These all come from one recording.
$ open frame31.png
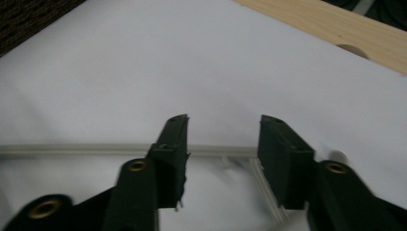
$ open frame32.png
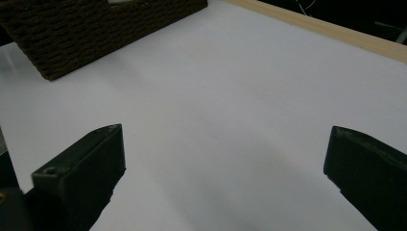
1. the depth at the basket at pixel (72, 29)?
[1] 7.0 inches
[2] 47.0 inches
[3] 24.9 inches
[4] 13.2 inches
4
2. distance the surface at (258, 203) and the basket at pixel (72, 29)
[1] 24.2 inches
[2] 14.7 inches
2
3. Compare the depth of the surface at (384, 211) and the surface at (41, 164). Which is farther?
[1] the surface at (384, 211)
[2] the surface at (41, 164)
2
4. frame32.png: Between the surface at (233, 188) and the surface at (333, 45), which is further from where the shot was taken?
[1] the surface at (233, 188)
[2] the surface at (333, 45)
2
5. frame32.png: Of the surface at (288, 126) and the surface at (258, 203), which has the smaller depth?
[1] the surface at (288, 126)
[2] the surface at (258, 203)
2
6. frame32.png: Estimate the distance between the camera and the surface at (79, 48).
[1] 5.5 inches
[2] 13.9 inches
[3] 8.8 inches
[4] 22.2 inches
2
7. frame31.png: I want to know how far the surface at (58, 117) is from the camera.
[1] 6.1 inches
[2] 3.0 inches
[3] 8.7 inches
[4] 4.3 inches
3
